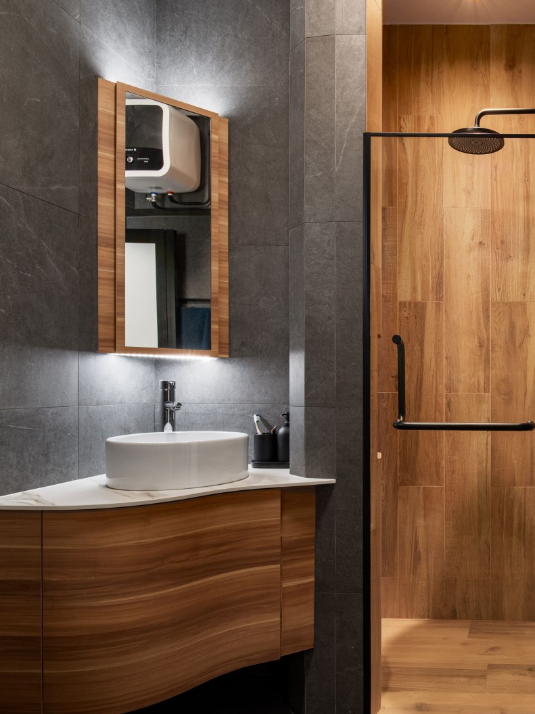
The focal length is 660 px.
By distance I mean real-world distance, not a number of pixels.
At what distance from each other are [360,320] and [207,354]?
68cm

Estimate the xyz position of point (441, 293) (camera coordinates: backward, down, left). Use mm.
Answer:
(-2199, -212, -585)

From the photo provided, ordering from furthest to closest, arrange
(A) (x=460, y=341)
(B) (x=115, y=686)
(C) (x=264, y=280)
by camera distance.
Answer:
1. (C) (x=264, y=280)
2. (A) (x=460, y=341)
3. (B) (x=115, y=686)

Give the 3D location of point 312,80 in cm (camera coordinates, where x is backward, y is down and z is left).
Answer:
(-224, -93, -15)

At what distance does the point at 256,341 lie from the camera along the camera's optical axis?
2650 millimetres

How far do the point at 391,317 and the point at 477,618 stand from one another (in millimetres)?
1059

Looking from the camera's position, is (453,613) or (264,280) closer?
(453,613)

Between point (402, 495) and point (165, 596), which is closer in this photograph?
point (165, 596)

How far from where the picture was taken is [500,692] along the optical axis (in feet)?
7.05

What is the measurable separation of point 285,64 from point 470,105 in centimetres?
91

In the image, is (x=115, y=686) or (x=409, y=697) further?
(x=409, y=697)

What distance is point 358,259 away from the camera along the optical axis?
2.20m

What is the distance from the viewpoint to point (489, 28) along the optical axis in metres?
3.02

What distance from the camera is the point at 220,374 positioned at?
2.66 metres

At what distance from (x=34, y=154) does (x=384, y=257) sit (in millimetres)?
1151

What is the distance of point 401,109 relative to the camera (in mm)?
3029

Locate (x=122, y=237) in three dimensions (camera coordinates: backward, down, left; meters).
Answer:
(-2.40, -0.43, 0.52)

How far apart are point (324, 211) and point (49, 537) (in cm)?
133

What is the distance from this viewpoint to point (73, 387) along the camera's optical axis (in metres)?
2.20

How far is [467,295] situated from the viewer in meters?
2.18

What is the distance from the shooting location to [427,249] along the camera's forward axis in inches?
86.9

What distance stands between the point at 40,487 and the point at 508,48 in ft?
8.91

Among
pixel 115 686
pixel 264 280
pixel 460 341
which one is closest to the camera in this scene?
pixel 115 686
